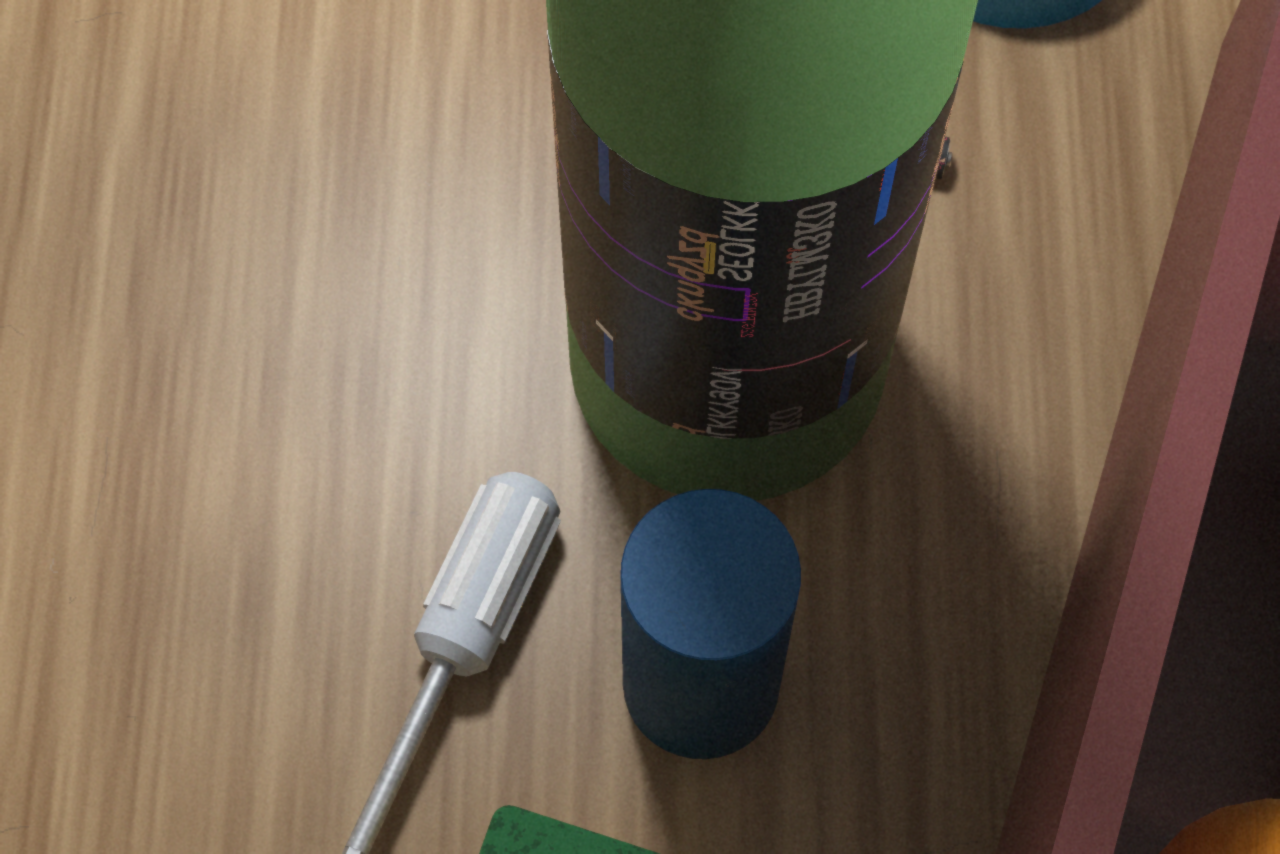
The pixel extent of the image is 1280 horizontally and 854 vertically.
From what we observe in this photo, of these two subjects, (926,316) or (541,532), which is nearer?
(541,532)

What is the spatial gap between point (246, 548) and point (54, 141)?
120 mm

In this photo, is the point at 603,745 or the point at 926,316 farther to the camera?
the point at 926,316

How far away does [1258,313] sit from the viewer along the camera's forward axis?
56.9 cm

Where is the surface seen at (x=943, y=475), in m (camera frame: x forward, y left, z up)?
(0.557, -0.071, -0.011)

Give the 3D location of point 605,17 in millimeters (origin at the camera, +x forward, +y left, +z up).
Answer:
(384, 6, 66)

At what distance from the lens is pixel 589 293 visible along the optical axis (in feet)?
1.601

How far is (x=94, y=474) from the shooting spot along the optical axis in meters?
0.557

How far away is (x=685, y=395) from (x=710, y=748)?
0.265 feet

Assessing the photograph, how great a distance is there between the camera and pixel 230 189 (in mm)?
585

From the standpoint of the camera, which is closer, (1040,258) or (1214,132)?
(1214,132)

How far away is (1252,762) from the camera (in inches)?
20.77

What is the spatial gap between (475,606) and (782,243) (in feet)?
0.441

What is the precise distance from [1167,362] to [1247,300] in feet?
0.111

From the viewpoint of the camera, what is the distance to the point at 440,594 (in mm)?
528

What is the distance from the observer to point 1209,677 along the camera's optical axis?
53.5 centimetres

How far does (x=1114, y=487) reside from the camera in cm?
50.7

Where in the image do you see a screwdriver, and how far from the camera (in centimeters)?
[467, 615], 52.4 centimeters
